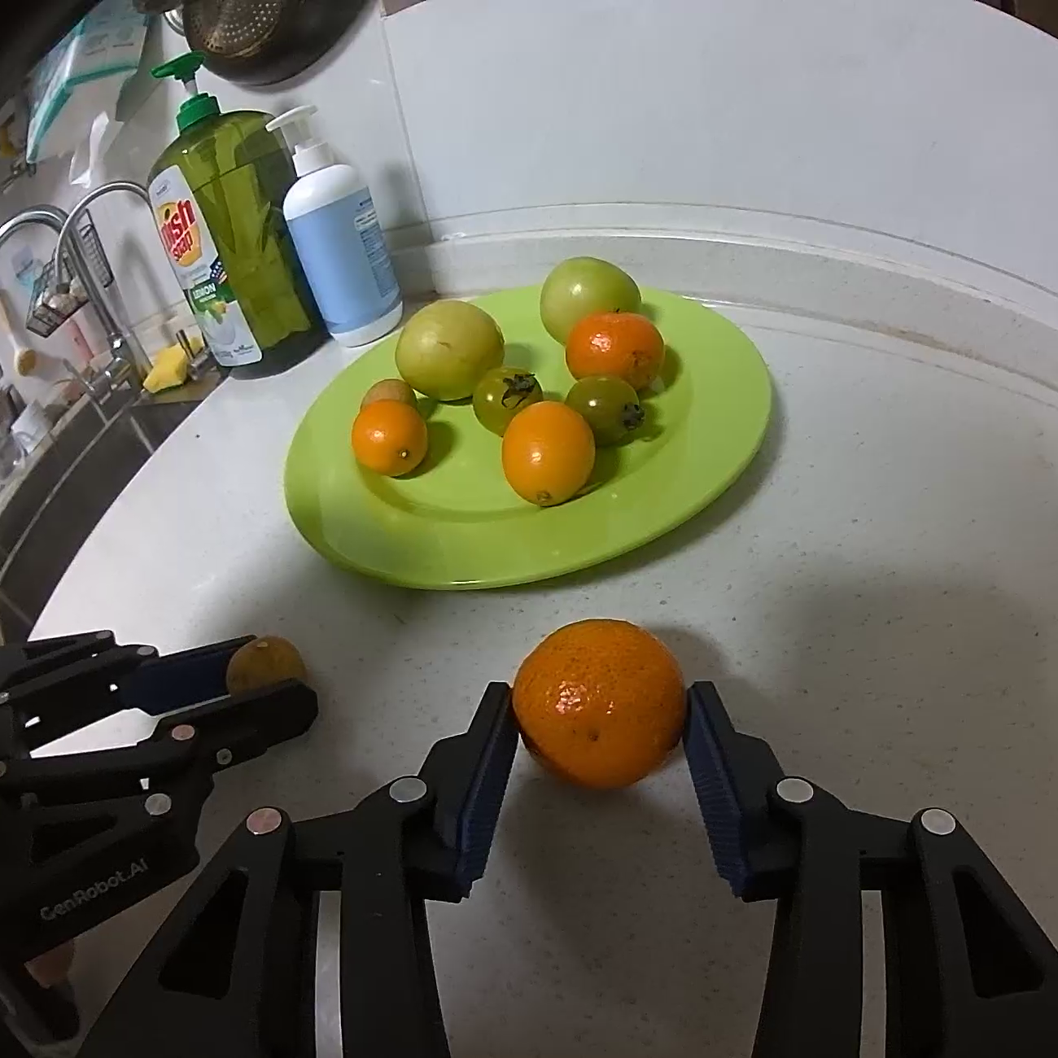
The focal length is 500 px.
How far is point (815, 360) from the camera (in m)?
0.236
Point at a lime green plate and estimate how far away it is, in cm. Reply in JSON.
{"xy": [450, 523], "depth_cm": 17.4}
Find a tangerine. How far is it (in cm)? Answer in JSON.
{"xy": [599, 699], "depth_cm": 10.3}
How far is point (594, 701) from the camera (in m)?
0.103
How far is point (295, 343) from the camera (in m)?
0.301
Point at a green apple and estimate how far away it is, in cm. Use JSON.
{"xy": [581, 288], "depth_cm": 21.0}
